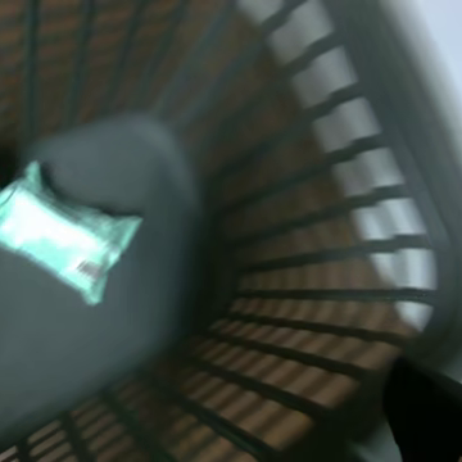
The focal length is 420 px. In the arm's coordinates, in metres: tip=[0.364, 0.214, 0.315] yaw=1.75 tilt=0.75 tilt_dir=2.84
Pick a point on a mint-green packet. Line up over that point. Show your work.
Mint-green packet: pixel (60, 232)
Spot straight below the gripper: (45, 328)
Error right in the picture ≈ 0.003 m
Error up in the picture ≈ 0.080 m
Picture right, in the arm's axes = (cos(yaw), sin(yaw)) = (cos(1.75), sin(1.75)) = (-0.178, 0.984)
Picture up, in the arm's axes = (-sin(yaw), cos(yaw)) = (-0.984, -0.178)
Move = error right × picture right + error up × picture up = 0.003 × (-0.178, 0.984) + 0.080 × (-0.984, -0.178) = (-0.079, -0.011) m
Goal = tip + move = (0.364, 0.214) + (-0.079, -0.011) = (0.285, 0.203) m
Length of the move = √((-0.079)² + (-0.011)²) = 0.080 m
Already lined up (within 0.02 m)? 0.080 ≥ 0.02, so no
